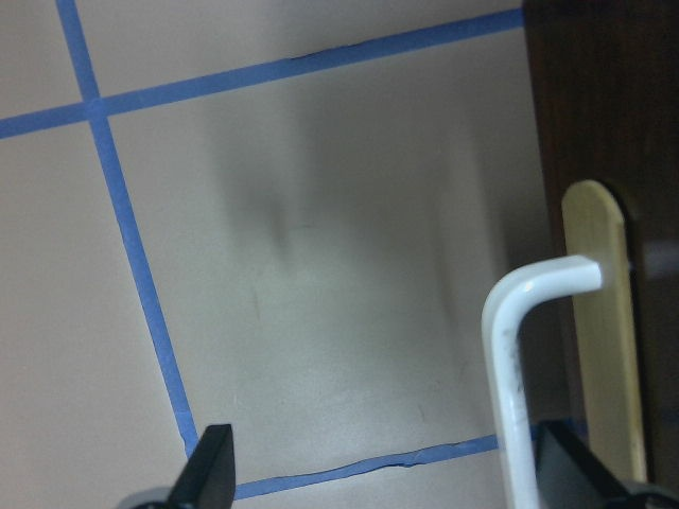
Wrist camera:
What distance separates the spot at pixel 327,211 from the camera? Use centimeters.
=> It's roughly 29.1 centimeters from the lens.
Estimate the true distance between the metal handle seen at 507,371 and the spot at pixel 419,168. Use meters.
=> About 0.143 meters.
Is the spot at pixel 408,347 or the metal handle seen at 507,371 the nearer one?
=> Closer: the metal handle seen at 507,371
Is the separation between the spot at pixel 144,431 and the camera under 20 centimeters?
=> No
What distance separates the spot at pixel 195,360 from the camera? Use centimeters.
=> That's 30.9 centimeters.
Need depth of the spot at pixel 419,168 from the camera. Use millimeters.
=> The depth is 287 millimeters.
